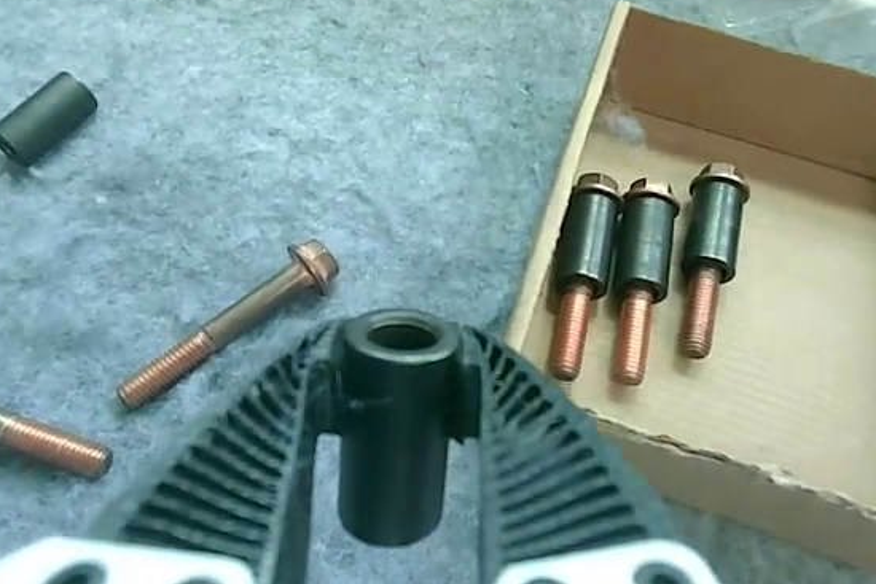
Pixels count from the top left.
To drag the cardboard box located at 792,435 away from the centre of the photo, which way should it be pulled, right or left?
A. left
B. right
B.
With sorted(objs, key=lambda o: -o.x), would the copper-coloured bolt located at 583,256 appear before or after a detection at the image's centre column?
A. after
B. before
B.
